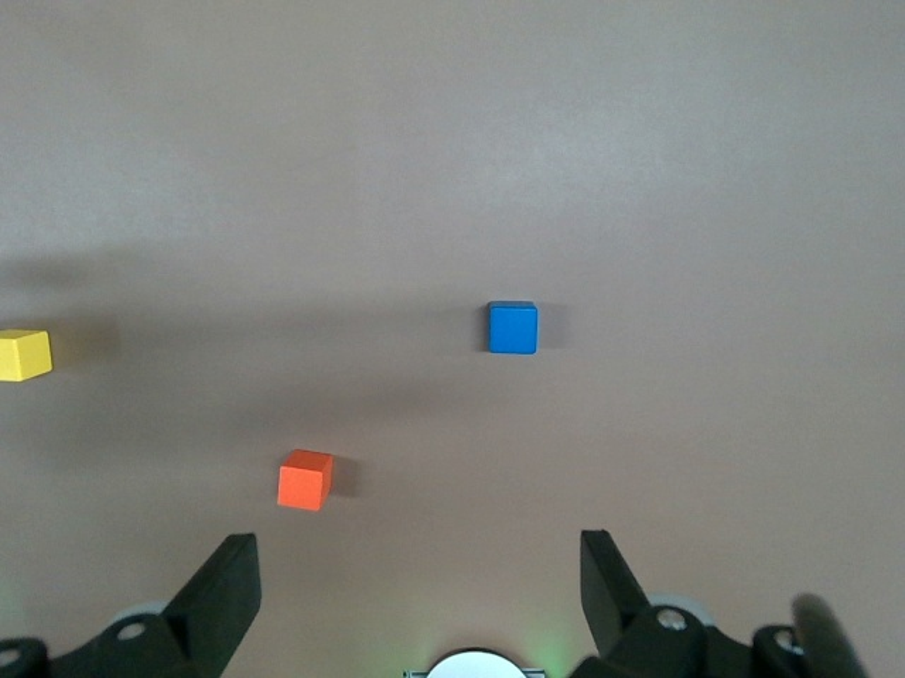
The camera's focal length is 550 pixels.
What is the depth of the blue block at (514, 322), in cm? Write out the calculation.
True span: about 5.5 cm
Opposite edges: (514, 301), (514, 353)
Span in the image = 353 - 301 = 52 px
Depth = focal length * true span / span in the image = 550 * 5.5 / 52 = 58.2 cm
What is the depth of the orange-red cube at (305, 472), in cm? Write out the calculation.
True span: about 6.5 cm
Opposite edges: (301, 507), (309, 451)
Span in the image = sqrt((309 - 301)^2 + (507 - 451)^2) = 57 px
Depth = focal length * true span / span in the image = 550 * 6.5 / 57 = 62.7 cm
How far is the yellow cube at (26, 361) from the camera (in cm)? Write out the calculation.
True span: about 5.5 cm
Opposite edges: (26, 331), (26, 379)
Span in the image = 379 - 331 = 48 px
Depth = focal length * true span / span in the image = 550 * 5.5 / 48 = 63.0 cm
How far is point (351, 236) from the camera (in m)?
0.61
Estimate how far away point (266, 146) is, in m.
0.59
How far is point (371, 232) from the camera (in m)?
0.61
